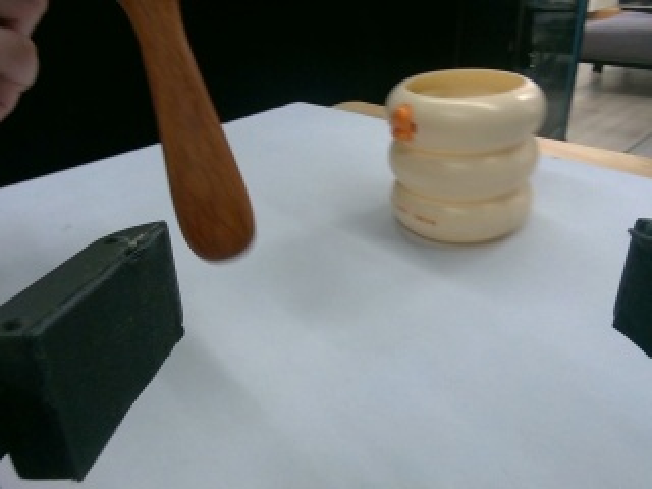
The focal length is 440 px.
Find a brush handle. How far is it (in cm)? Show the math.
Position in the image: (206, 182)
Edges: (160, 133), (216, 116)
Size in pixels = √((216 − 160)² + (133 − 116)²) = 59 px
Physical size ≈ 2.2 cm
Depth = focal length × physical size / size in pixels = 440 × 2.2 / 59 = 16.4 cm
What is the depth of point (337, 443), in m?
0.189
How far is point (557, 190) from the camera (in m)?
0.371
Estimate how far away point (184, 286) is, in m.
0.291
